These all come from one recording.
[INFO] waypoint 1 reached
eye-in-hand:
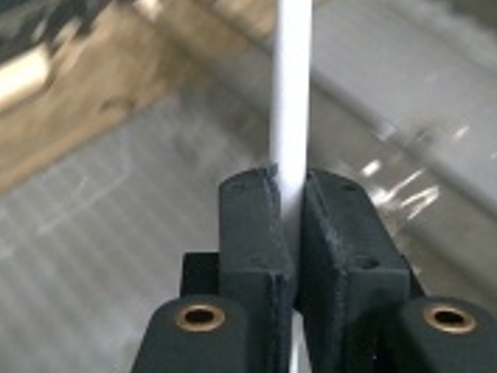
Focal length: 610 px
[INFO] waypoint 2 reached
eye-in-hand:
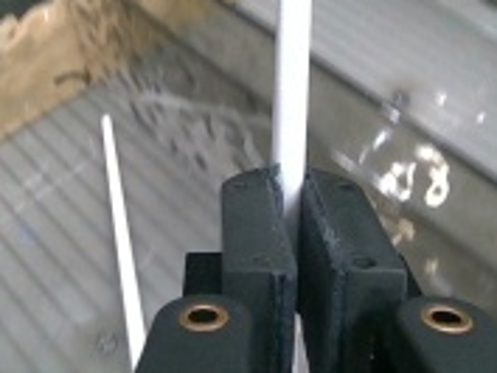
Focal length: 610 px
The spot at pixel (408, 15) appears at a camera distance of 0.34 metres.
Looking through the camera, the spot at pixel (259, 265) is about 0.08 metres away.
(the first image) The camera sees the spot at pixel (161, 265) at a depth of 0.27 metres.
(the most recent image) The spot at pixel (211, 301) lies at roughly 0.07 metres from the camera.
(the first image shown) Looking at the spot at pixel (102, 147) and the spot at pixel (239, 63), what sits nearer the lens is the spot at pixel (239, 63).
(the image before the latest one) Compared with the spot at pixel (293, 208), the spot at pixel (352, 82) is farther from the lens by 0.24 metres.
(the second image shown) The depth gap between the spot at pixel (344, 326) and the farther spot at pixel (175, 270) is 0.16 metres.
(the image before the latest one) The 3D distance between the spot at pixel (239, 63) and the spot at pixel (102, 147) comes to 0.09 metres.
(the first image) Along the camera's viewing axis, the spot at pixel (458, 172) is 0.31 metres out.
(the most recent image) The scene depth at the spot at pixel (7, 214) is 0.26 metres.
